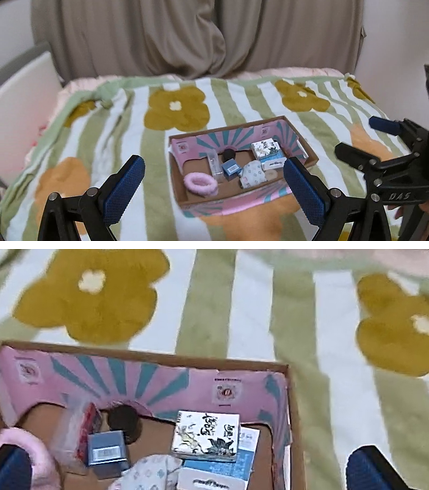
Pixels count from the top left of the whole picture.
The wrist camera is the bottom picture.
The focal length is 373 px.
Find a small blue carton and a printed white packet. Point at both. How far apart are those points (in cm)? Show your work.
Small blue carton: pixel (108, 448), depth ≈ 34.3 cm
Printed white packet: pixel (206, 434), depth ≈ 33.4 cm
Difference in the image plane ≈ 9.6 cm
Depth difference = 34.3 - 33.4 = 0.9 cm
Total distance = sqrt(difference in the image plane^2 + depth difference^2) = sqrt(9.6^2 + 0.9^2) = 9.6 cm
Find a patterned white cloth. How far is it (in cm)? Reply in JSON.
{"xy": [140, 485], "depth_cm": 31.2}
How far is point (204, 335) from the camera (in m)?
0.516
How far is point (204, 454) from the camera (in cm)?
32.2
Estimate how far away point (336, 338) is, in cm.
50.1
